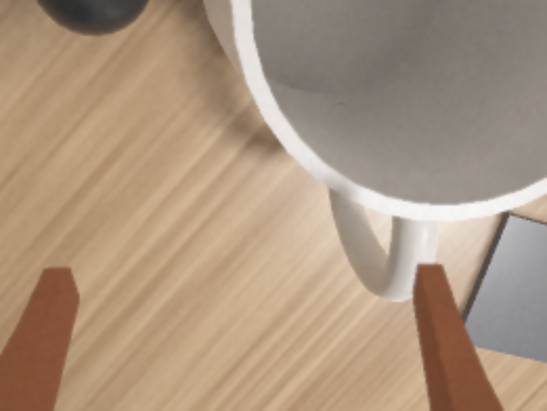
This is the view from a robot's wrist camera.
Q1. Does the spot at pixel <53, 122> or the tile at pixel <541, 290> sit farther from the camera?
A1. tile at pixel <541, 290>

Q2. Does the spot at pixel <26, 36> or the spot at pixel <327, 300> sit farther from the camera?
A2. spot at pixel <327, 300>

Q3. From the camera, how far is the spot at pixel <24, 72> in centimetres? Round it.
A3. 21

Q4. I'd like the distance from the camera to the spot at pixel <24, 248>. Answer in centimetres. Round it.
A4. 23

Q5. In three-dimensional space, how far apart are the tile at pixel <541, 290> and the spot at pixel <26, 36> in centimetres? Round it.
A5. 20

Q6. Between the spot at pixel <24, 72> and the spot at pixel <24, 248>, how far is it in centimetres? Round it.
A6. 6

